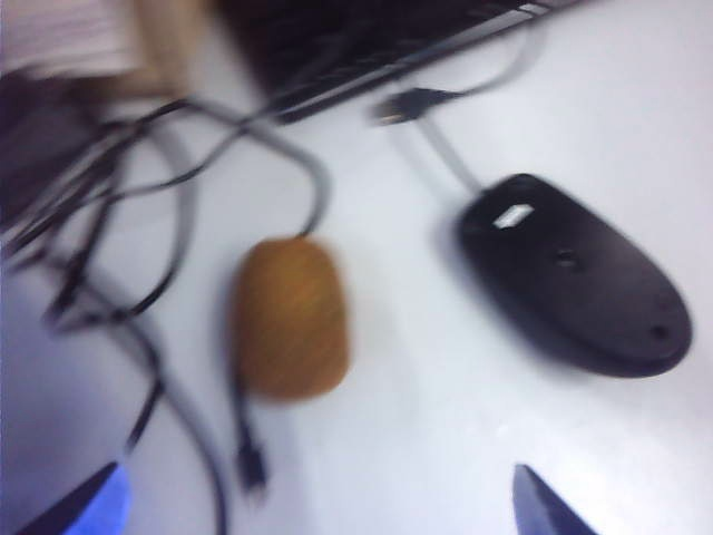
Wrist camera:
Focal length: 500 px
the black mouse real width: 0.060 metres
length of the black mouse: 0.108 metres
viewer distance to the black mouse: 0.214 metres
